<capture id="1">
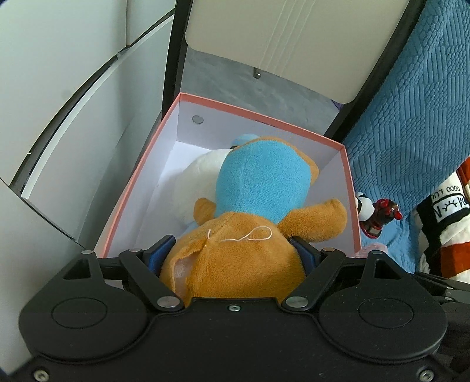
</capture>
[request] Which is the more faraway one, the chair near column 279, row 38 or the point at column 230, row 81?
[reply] The point at column 230, row 81.
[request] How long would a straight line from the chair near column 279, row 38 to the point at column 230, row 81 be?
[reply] ~122 cm.
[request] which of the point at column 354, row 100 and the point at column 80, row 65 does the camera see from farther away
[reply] The point at column 354, row 100.
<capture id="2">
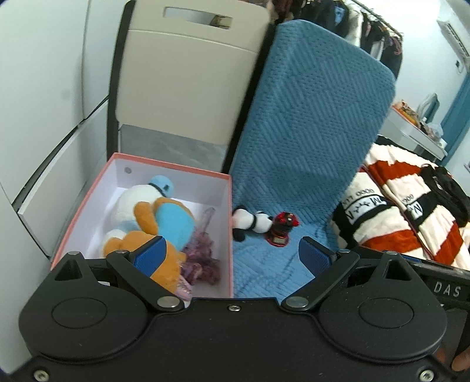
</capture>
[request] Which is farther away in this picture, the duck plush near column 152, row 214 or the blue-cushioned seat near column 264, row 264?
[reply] The blue-cushioned seat.
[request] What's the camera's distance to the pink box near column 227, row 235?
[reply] ~45 cm.
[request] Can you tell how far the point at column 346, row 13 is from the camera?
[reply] ~112 cm.
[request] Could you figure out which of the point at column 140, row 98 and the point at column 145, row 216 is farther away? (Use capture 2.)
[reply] The point at column 140, row 98.
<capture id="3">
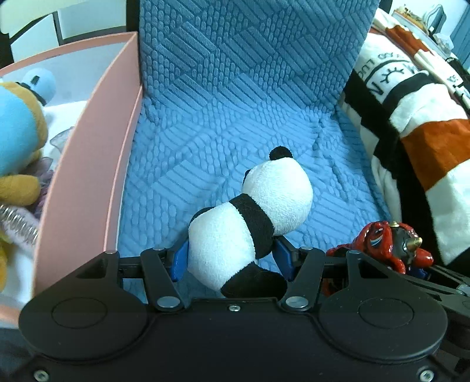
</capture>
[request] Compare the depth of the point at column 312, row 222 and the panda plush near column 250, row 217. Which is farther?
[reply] The point at column 312, row 222.
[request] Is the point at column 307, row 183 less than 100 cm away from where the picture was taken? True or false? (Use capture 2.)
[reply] True.
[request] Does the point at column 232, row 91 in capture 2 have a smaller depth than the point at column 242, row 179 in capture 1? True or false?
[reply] False.
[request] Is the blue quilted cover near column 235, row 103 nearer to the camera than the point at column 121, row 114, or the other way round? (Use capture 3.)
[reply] The point at column 121, row 114.
